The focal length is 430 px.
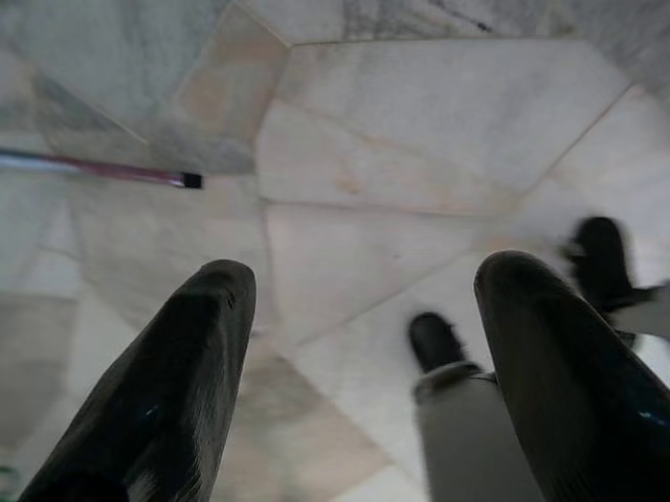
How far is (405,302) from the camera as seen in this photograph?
0.64 m

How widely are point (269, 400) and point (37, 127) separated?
1.921ft

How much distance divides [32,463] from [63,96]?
0.66 m

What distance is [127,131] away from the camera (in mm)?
673

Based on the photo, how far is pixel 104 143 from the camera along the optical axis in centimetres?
67.9

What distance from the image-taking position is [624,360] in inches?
2.41

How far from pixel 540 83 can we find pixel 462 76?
0.363ft

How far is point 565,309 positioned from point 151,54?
0.75 m

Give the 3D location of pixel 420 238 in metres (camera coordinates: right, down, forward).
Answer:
(0.117, -0.019, 0.630)

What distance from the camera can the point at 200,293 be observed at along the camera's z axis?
0.251ft

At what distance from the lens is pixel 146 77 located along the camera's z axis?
2.185 ft

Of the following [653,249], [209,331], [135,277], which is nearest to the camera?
[209,331]

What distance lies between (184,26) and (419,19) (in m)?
0.36

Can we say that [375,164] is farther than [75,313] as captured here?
No

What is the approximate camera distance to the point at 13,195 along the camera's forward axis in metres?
0.71

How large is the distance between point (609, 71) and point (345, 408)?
0.62 meters

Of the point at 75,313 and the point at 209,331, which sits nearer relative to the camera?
the point at 209,331

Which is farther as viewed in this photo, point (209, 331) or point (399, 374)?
point (399, 374)

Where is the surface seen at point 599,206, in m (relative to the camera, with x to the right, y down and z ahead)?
(0.369, -0.065, 0.606)

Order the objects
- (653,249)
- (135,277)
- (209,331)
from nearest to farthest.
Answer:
(209,331) < (653,249) < (135,277)

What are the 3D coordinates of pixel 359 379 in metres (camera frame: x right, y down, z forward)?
(0.028, 0.193, 0.646)

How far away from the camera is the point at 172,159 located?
66.6cm

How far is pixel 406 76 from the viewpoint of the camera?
62.2cm
